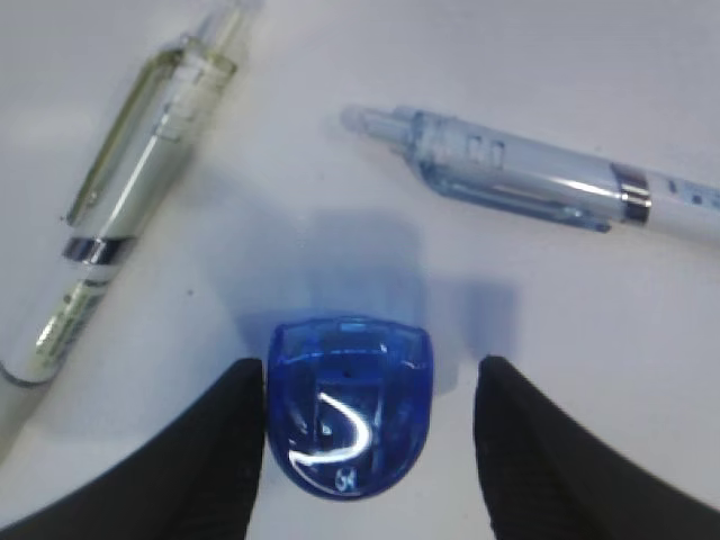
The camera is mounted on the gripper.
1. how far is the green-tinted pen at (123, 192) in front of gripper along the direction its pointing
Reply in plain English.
Looks like 0.9 centimeters.
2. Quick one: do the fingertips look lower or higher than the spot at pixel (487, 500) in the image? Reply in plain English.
In the image, the fingertips appear higher than the spot at pixel (487, 500).
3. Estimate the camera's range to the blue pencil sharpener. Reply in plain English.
12.0 centimeters, roughly.
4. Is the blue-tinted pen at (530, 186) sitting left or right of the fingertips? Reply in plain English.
From what I can see, right.
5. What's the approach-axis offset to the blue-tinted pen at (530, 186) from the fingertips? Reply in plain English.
1.1 centimeters more.
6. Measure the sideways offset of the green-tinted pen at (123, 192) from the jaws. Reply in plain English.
Something like 5.1 centimeters to the left.
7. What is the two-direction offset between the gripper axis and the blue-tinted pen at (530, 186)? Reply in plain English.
Aligning the claw with the blue-tinted pen at (530, 186) in gripper coordinates takes 3.3 centimeters to the right and 4.4 centimeters up.
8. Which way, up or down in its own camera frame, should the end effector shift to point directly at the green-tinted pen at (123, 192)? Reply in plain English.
Go up to aim at the green-tinted pen at (123, 192).
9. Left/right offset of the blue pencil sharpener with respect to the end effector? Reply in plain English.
It comes to 0.5 centimeters to the left.
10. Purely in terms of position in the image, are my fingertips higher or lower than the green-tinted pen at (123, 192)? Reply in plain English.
In the image, the fingertips appear lower than the green-tinted pen at (123, 192).
